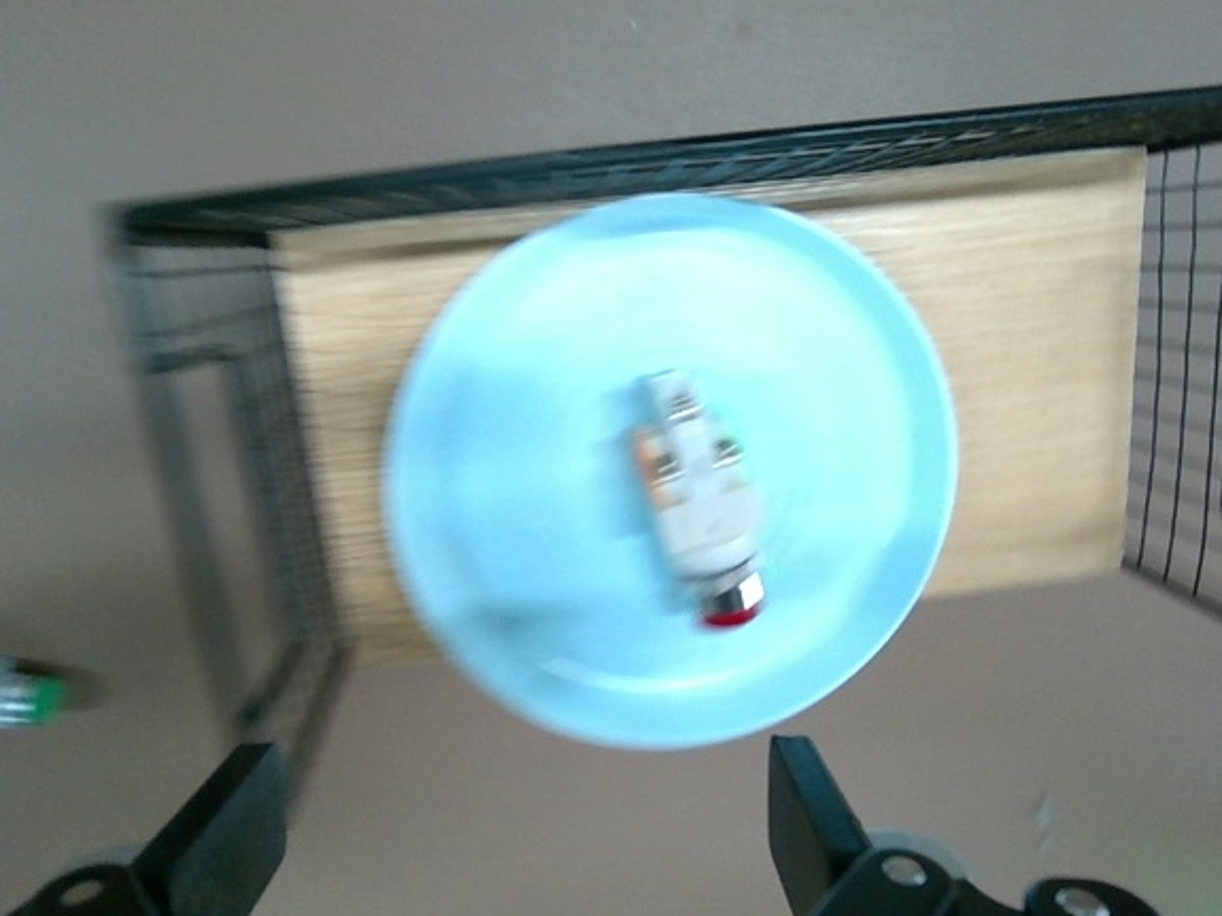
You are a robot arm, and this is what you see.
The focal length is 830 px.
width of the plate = 19.0 centimeters
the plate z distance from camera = 27.3 centimeters
